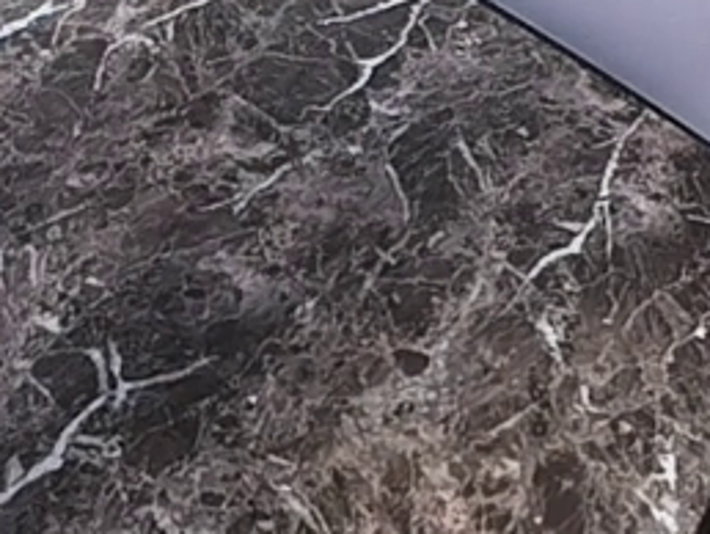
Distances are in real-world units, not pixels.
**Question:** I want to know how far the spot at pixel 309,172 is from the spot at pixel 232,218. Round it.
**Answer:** The distance is about 2 in.

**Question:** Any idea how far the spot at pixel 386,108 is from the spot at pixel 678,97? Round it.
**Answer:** Roughly 10 in.

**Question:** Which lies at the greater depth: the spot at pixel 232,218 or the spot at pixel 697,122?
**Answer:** the spot at pixel 697,122

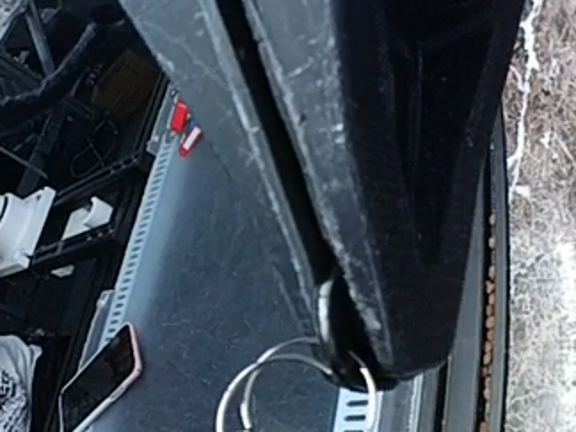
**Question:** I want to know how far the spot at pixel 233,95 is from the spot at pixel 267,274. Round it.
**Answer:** The distance is about 18 in.

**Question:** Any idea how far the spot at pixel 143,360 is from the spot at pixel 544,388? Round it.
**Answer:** Roughly 17 in.

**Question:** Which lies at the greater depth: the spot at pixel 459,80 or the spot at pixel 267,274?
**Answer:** the spot at pixel 267,274

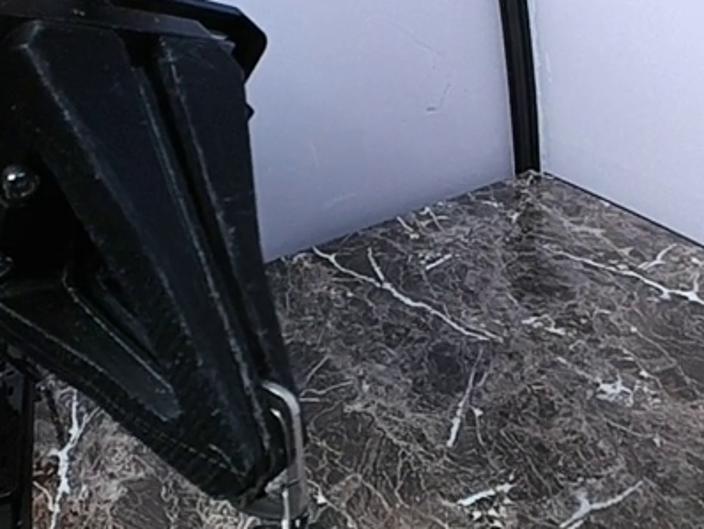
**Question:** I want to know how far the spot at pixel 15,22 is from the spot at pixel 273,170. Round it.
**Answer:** The distance is about 26 in.

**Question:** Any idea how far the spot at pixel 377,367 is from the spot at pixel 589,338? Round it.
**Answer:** Roughly 8 in.

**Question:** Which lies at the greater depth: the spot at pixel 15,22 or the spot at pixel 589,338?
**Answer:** the spot at pixel 589,338

